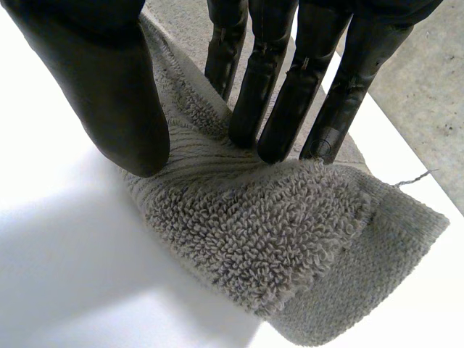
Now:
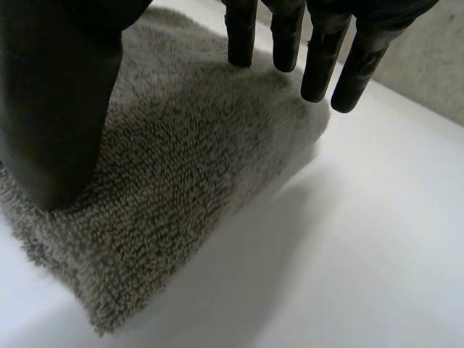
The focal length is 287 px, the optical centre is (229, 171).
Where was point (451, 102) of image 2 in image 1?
[419, 134]
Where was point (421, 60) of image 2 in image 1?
[411, 87]
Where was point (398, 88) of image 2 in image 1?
[383, 104]
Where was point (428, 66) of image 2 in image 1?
[415, 95]
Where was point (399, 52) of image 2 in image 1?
[397, 73]
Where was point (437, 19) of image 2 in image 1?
[439, 55]
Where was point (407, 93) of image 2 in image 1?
[388, 113]
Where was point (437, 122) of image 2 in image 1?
[399, 145]
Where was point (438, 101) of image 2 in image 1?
[409, 129]
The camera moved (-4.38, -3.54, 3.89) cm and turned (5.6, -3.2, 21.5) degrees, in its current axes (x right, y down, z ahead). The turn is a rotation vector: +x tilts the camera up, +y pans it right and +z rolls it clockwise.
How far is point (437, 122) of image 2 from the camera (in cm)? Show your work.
Same point in image 1: (399, 145)
Lens distortion: small
Corrected for the turn = (399, 145) rotated by (-5.6, 3.2, -21.5) degrees = (401, 108)
Shift in x = 401 - 437 = -36 px
Pixels from centre = 401 - 229 = 172 px
Depth = (focal length · move right - pixels from centre · move ahead) / shift = (287 · (-4.38) - 172 · 3.89) / (-36) = (-1257.06 - 669.08) / (-36) = -1926.14 / (-36) = 53.5 cm
